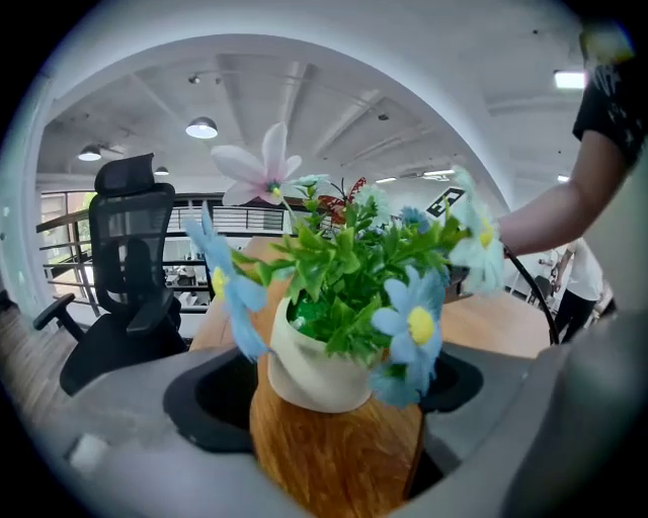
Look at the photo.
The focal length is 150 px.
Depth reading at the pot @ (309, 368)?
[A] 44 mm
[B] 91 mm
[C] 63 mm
[B] 91 mm
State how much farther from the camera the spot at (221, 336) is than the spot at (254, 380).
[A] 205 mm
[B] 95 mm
[B] 95 mm
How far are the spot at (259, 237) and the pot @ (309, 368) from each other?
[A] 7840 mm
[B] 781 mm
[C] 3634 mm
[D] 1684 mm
[B] 781 mm
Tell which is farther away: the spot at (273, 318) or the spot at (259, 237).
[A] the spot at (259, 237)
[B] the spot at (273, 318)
[A] the spot at (259, 237)
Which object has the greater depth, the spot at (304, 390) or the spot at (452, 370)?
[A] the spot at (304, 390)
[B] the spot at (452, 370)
[A] the spot at (304, 390)
